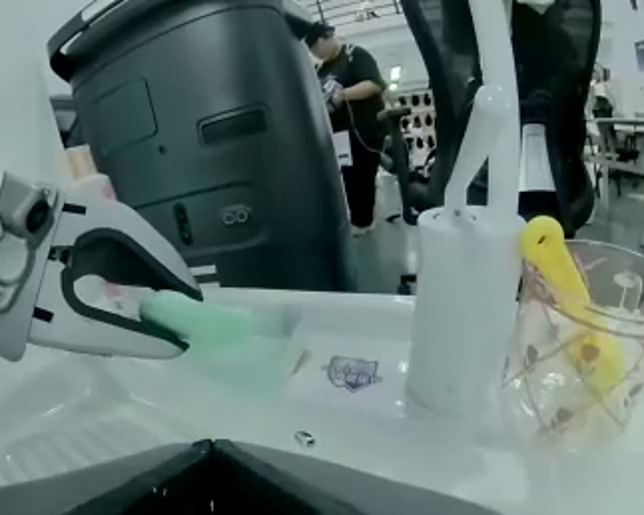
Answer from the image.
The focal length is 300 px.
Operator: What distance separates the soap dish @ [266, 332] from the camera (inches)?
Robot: 10.0 inches
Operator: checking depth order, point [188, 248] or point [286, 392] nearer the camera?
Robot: Point [286, 392]
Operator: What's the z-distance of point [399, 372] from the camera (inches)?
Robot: 8.5 inches
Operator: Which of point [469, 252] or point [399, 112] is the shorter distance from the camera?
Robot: Point [469, 252]
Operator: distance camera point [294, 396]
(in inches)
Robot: 8.1 inches
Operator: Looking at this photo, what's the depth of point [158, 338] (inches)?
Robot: 6.3 inches
